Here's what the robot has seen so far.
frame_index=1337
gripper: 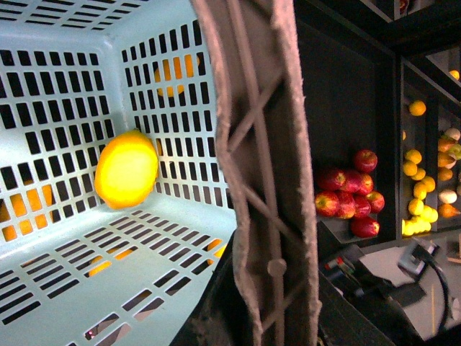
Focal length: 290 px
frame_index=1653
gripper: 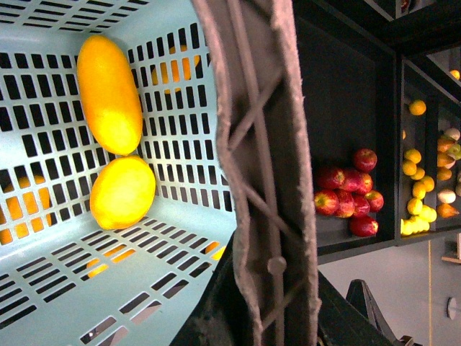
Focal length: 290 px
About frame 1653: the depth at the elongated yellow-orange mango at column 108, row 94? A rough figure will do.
26 cm
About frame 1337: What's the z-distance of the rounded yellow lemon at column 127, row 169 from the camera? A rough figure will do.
28 cm
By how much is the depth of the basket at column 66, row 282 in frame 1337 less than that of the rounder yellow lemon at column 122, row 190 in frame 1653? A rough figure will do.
5 cm
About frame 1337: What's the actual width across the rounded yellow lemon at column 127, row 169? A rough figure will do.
6 cm
